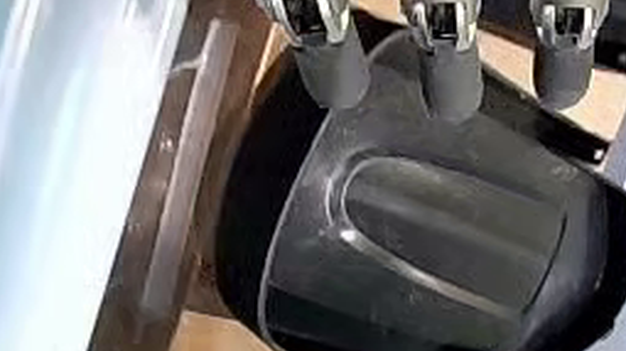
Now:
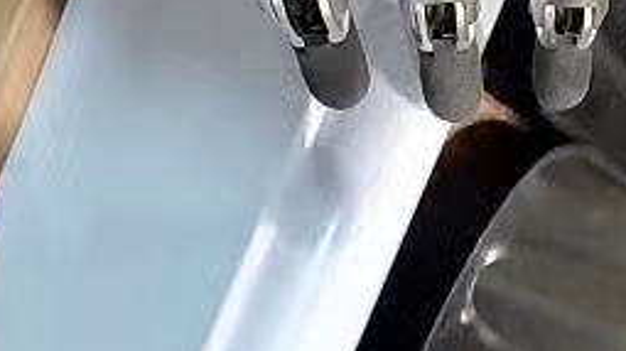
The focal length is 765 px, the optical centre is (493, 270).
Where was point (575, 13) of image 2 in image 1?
on the gripper
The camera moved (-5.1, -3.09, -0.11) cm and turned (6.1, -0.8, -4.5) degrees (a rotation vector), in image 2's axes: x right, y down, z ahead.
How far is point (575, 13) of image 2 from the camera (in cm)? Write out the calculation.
In image 1: it moves with the camera, so can't triangulate
Estimated depth ≈ 15.8 cm
